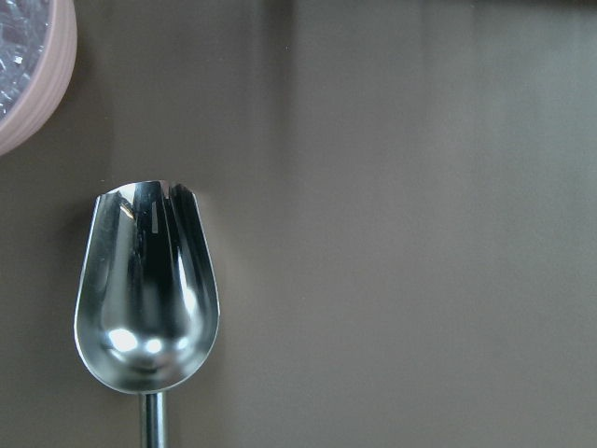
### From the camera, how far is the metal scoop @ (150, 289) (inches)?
12.1 in.

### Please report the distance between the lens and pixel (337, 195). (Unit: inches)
13.3 in.

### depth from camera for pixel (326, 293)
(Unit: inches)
13.4 in.

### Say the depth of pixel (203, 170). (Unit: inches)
13.1 in.

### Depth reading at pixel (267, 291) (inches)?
13.3 in.

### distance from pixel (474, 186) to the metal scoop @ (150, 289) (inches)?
10.3 in.

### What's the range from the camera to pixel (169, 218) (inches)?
12.4 in.

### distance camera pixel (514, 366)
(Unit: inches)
13.8 in.

